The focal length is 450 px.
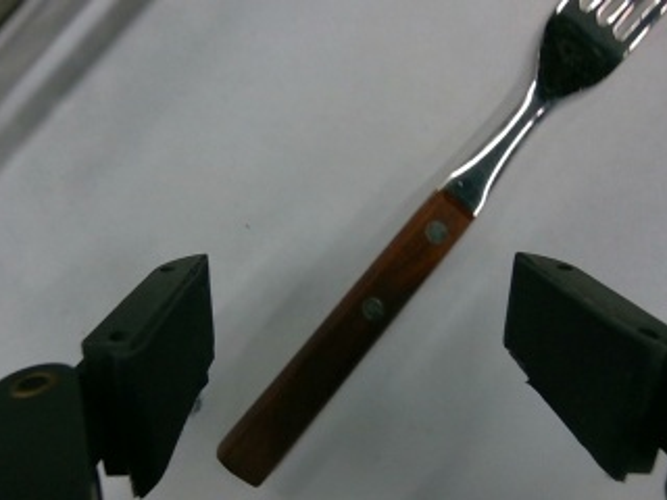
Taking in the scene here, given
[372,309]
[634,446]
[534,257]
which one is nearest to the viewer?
[634,446]

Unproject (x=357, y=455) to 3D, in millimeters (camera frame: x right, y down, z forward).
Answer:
(7, 61, 134)

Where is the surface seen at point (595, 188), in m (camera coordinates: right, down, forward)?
(0.076, -0.018, 0.131)

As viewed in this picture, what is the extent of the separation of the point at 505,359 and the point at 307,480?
2.70 inches

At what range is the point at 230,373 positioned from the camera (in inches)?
5.20

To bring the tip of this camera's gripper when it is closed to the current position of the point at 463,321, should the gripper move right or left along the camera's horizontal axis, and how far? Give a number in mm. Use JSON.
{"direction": "right", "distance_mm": 31}

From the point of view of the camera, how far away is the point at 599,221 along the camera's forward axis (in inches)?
5.20

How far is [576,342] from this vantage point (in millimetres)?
79

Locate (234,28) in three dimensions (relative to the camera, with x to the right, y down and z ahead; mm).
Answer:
(-28, -63, 128)

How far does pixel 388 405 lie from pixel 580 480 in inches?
2.44

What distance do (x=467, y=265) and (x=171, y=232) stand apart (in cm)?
8.6

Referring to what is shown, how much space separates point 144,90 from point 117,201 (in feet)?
0.107

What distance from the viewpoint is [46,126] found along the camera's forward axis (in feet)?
0.420

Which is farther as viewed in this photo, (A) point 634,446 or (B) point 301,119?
(B) point 301,119

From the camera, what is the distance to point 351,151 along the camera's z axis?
13.0cm

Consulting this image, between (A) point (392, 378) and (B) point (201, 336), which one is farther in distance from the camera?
(A) point (392, 378)

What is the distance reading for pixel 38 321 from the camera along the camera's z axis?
130 millimetres

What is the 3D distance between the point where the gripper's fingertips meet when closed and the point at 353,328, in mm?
18

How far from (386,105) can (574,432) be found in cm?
9.3

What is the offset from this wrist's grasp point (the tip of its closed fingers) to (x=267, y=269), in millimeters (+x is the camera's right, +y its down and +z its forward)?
(-26, -2, 17)

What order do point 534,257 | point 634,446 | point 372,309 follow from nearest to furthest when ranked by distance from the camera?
1. point 634,446
2. point 534,257
3. point 372,309

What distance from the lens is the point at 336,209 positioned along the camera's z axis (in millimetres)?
131

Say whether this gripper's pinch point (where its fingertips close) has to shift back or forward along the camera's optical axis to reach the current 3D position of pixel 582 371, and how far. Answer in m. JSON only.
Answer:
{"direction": "back", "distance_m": 0.036}

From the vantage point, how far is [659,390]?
0.067m

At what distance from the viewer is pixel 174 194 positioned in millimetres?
130

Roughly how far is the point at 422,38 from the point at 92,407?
0.121m
